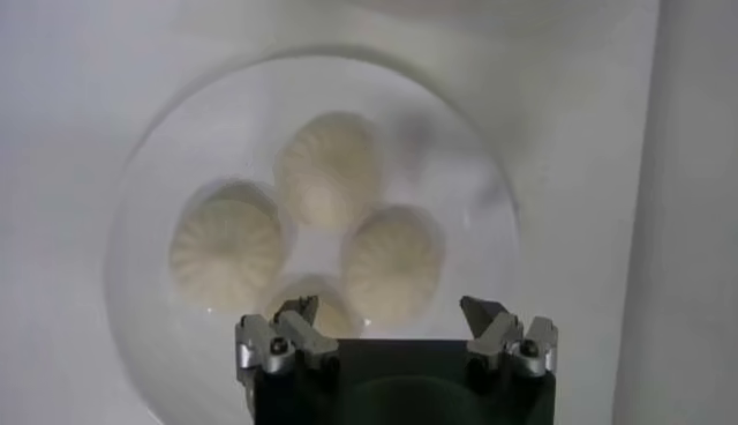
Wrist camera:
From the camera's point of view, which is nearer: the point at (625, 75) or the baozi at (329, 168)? baozi at (329, 168)
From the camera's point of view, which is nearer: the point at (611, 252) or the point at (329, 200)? point at (329, 200)
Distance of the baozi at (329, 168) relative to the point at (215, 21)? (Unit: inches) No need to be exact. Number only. 6
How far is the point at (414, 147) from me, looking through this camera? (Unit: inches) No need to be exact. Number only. 12
